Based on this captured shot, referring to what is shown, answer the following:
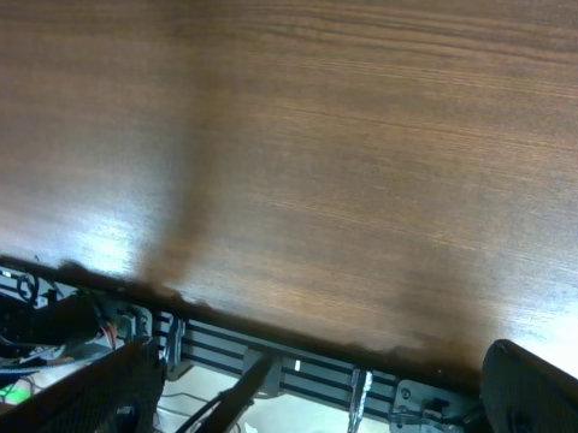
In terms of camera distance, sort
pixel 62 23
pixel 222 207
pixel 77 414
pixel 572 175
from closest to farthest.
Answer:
pixel 77 414 → pixel 572 175 → pixel 222 207 → pixel 62 23

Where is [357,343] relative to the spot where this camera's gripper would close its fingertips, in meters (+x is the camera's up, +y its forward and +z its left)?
(-0.106, 0.335, -0.068)

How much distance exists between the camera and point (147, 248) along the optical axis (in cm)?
51.1

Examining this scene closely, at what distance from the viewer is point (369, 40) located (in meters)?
0.375

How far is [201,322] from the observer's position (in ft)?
1.569

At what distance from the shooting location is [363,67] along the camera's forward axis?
381 millimetres

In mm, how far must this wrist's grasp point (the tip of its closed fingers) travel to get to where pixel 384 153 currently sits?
320

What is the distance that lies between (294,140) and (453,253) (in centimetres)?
20.1

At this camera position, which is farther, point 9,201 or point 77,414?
point 9,201

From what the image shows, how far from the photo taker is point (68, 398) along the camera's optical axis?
0.066 m

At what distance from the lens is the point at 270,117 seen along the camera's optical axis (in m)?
0.424

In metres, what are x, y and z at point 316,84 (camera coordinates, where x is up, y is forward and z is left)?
(0.136, 0.400, -0.029)

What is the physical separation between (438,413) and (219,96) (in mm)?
404

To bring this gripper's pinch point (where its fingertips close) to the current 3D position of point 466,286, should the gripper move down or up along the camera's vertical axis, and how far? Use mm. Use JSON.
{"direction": "down", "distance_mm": 36}

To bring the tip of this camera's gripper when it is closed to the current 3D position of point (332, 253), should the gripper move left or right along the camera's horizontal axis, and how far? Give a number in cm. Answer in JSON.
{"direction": "right", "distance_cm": 4.1}

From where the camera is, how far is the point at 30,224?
1.896 feet

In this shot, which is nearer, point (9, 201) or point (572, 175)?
point (572, 175)

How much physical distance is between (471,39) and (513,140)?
10.0 centimetres

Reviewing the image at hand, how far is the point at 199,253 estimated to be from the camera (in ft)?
1.589

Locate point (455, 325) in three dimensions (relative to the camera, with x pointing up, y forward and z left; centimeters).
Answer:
(-11.2, 38.7, -17.1)

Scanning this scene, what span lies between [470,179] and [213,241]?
293 millimetres

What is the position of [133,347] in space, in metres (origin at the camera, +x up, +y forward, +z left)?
(-0.028, 0.087, 0.033)

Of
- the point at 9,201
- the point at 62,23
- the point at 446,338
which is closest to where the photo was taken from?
the point at 446,338

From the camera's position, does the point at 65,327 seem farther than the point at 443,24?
Yes

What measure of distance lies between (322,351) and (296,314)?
0.050 m

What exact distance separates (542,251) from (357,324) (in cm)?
20.0

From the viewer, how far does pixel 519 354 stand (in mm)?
78
